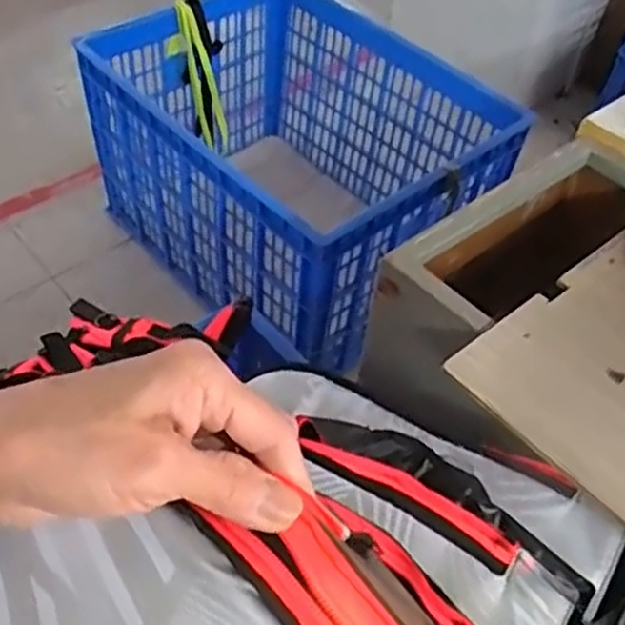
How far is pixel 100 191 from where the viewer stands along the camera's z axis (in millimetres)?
1885

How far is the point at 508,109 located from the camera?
156.0cm

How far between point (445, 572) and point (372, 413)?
1.004 feet

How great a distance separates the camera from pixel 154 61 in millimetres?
1731

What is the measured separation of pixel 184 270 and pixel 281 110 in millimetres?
614

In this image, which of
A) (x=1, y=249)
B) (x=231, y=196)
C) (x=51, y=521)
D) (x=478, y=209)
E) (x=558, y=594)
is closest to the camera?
(x=51, y=521)

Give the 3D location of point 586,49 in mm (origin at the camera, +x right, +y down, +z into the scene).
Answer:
(848, -816, 2304)

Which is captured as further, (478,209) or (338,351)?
(338,351)

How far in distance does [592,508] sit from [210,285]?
1156mm

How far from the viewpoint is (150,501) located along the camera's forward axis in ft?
0.762

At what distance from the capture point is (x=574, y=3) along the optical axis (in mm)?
2073

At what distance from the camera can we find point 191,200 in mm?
1561

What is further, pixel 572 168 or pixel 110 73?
pixel 110 73

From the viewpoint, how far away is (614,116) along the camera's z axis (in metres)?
1.061

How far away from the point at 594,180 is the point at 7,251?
1.418 meters

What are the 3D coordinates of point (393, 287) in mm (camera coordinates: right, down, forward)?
(98, -30, 882)

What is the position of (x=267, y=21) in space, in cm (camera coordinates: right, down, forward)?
(-11.6, -74.4, 188.1)

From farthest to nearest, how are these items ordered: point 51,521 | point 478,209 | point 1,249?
point 1,249 > point 478,209 > point 51,521

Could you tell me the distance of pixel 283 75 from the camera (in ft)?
6.603

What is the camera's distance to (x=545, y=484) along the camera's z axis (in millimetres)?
721

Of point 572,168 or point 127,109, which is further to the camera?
point 127,109

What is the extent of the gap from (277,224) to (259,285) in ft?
0.566

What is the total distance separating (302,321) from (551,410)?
0.757 metres
